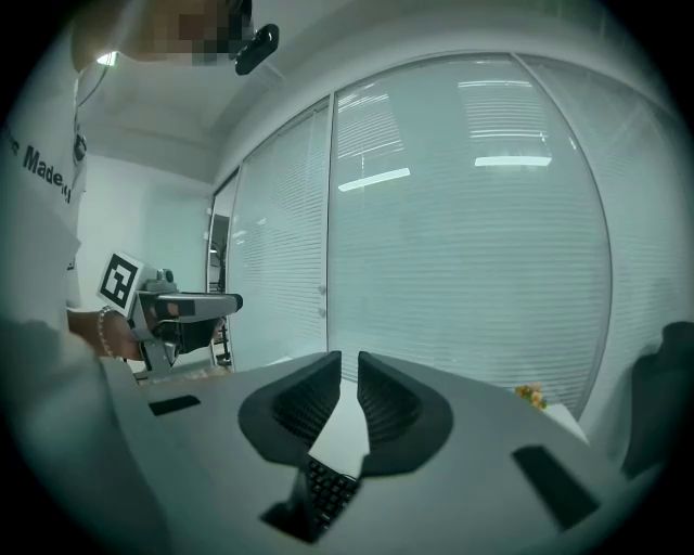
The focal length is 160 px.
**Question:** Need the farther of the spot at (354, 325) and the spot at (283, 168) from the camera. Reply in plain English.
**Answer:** Between the spot at (354, 325) and the spot at (283, 168), the greater distance from the camera belongs to the spot at (283, 168).

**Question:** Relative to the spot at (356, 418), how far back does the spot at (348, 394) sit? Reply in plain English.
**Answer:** The spot at (348, 394) is farther from the camera than the spot at (356, 418) by 119 mm.

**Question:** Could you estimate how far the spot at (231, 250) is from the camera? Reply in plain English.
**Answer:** In camera coordinates, the spot at (231, 250) has a depth of 1271 mm.

